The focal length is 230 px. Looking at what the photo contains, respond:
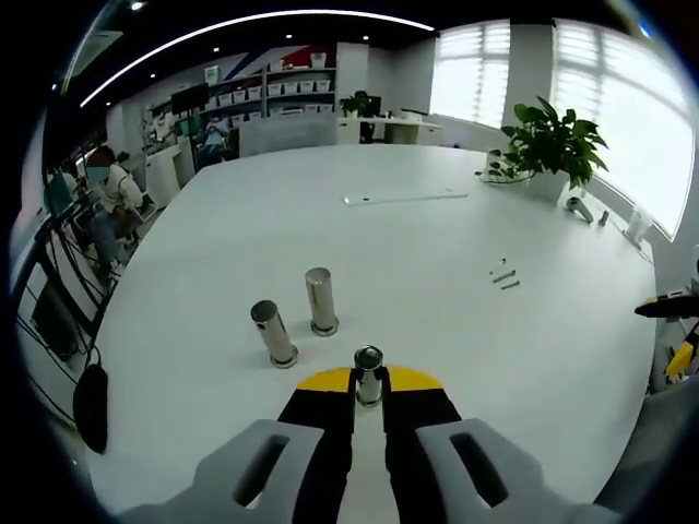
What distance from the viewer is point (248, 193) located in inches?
17.92

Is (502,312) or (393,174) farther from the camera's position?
(393,174)

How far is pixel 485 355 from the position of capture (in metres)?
0.19

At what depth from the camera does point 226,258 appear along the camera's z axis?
28.0 centimetres

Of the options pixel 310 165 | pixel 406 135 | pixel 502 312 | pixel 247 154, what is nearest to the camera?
pixel 502 312

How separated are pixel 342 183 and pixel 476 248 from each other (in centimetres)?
32.4

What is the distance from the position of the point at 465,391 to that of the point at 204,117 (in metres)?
5.26

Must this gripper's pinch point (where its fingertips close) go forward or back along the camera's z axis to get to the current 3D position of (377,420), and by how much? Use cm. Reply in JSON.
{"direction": "forward", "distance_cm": 3.0}

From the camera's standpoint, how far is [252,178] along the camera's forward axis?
540 millimetres

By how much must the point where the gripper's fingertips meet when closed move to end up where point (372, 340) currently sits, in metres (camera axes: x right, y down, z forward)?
(0.004, 0.007, 0.087)

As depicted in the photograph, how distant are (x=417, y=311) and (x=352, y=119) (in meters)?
2.77

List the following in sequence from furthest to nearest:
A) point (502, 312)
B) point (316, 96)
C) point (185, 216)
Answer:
point (316, 96), point (185, 216), point (502, 312)

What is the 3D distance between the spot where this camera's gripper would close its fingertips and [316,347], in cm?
9.1

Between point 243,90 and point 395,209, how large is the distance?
4.84 meters

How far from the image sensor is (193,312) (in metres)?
0.20

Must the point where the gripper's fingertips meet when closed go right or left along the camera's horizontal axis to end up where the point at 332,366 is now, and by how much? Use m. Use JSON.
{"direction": "left", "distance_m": 0.031}

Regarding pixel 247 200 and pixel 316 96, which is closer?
pixel 247 200

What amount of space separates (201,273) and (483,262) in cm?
39.1

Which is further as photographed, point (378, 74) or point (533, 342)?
point (378, 74)

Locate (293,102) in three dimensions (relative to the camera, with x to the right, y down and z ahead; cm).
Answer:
(-139.7, -321.7, 349.5)

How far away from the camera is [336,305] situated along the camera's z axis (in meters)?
0.23

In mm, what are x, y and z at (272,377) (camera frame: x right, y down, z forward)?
(-77, 92, 166)

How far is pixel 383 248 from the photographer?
312 mm

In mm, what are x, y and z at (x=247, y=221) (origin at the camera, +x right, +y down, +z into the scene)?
(-204, -80, 359)

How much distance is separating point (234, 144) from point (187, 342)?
459.8 cm

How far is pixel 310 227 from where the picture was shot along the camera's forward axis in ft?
1.13

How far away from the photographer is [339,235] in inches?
13.03
